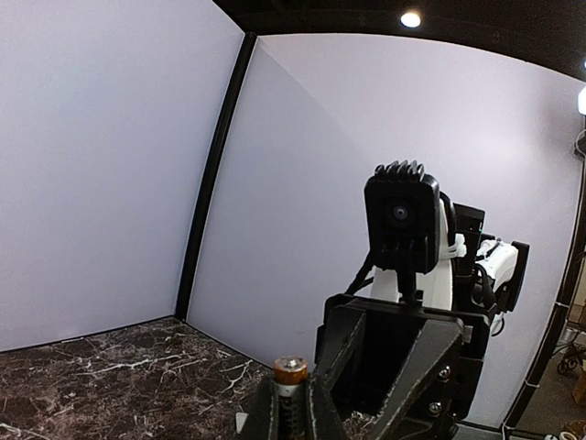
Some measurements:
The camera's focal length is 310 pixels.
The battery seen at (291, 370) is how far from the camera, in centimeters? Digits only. 8.7
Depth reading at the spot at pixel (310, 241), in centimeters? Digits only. 82.0
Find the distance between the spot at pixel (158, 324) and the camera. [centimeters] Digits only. 81.5
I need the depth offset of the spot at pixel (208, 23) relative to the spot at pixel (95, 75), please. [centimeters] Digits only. 23.2
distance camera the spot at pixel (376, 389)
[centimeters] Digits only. 15.8
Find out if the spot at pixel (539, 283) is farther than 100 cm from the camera No
